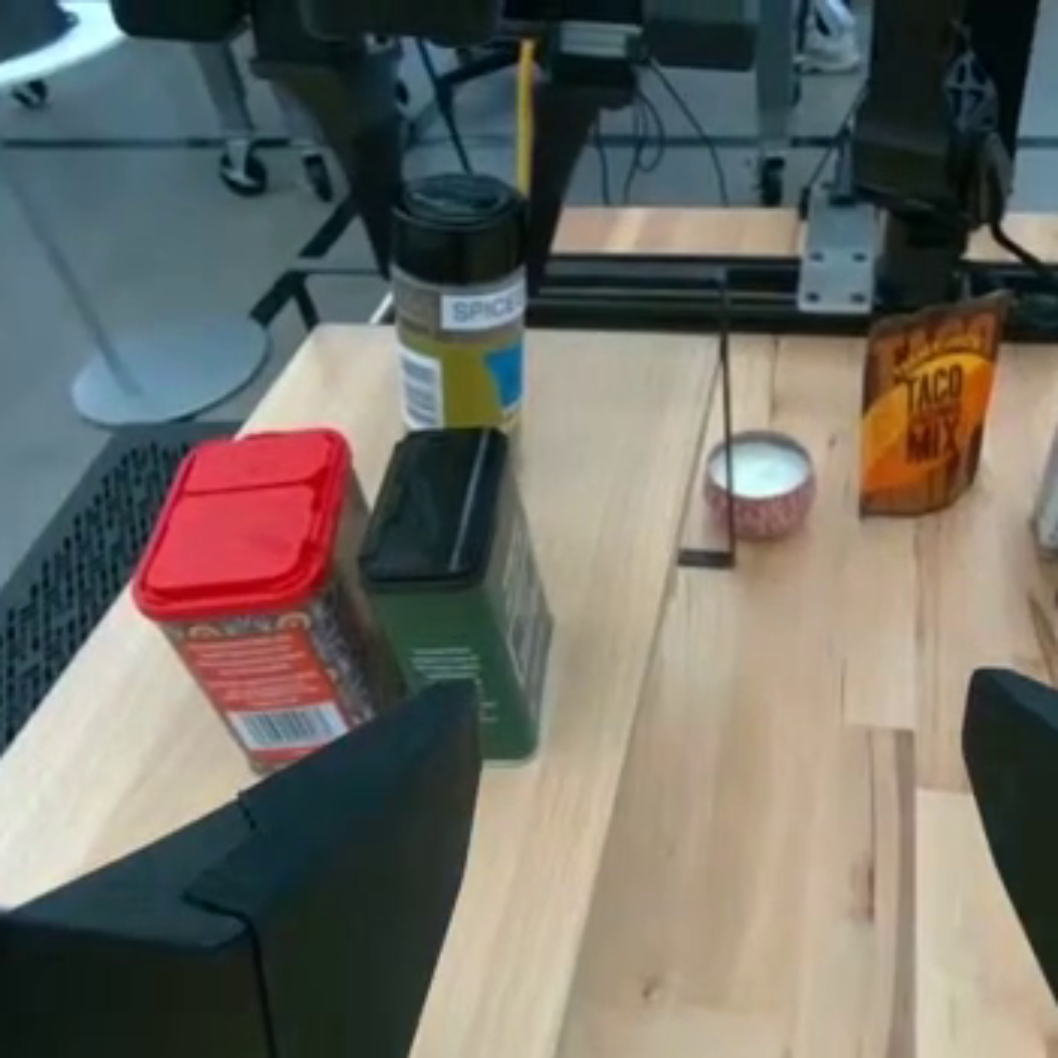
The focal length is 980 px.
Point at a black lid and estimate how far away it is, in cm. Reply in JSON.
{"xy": [432, 522], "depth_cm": 24.6}
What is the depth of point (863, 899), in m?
0.40
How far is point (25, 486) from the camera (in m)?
1.82
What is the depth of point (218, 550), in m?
0.25
